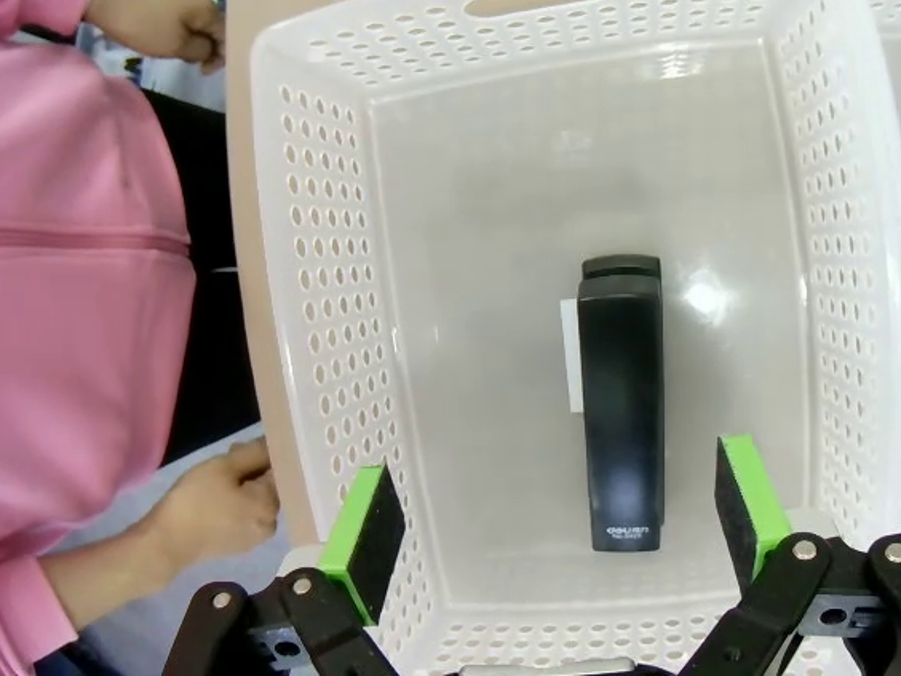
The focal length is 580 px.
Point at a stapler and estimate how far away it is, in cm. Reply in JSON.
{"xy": [620, 406], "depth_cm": 19.7}
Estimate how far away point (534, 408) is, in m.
0.256
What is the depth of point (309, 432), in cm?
20.2
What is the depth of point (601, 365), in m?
0.195
